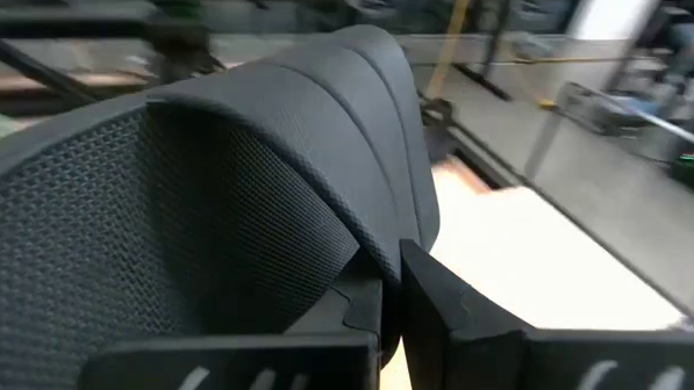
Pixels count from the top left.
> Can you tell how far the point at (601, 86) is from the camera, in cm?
370.0 centimetres
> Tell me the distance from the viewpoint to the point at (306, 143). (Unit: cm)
8.1 centimetres
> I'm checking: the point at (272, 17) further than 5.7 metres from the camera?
nope
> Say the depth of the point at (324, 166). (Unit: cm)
8.1 centimetres
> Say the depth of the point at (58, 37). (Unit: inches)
30.4 inches
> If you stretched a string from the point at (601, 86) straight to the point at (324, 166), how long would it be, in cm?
457.4 centimetres
